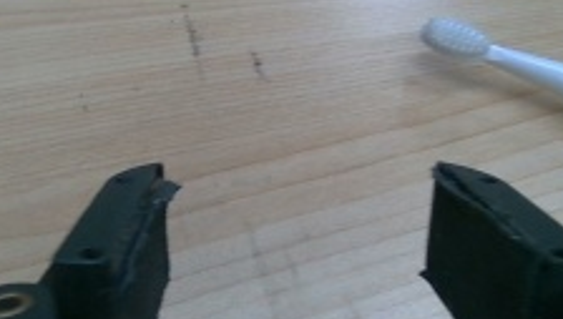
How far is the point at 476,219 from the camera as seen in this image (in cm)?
8.7

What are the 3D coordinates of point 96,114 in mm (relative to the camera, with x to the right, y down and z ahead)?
(-63, -15, 181)

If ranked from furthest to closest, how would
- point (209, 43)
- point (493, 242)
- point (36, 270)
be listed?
point (209, 43)
point (36, 270)
point (493, 242)

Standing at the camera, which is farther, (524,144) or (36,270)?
(524,144)

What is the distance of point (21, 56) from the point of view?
0.633ft

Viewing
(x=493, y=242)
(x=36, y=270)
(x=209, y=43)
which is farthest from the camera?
(x=209, y=43)

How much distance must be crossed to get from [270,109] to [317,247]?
0.176ft

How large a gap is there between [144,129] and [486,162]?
0.11 meters

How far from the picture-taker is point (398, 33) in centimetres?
21.8

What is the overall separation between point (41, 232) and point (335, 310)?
88mm

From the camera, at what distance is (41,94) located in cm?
18.4

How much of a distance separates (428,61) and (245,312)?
0.392 ft

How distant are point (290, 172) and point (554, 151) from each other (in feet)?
0.30

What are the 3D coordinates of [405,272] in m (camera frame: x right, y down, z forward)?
(0.035, 0.033, 0.159)

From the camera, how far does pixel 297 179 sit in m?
0.17

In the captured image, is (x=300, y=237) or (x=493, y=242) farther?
(x=300, y=237)

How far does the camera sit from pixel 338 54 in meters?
0.21

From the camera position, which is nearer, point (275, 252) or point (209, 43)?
point (275, 252)

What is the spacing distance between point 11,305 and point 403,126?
15.0cm

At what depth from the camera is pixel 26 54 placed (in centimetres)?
19.4

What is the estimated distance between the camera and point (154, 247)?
0.287ft

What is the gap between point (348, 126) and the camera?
18.8 centimetres

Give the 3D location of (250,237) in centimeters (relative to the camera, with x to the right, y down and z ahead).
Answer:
(-1.0, 2.3, 16.1)
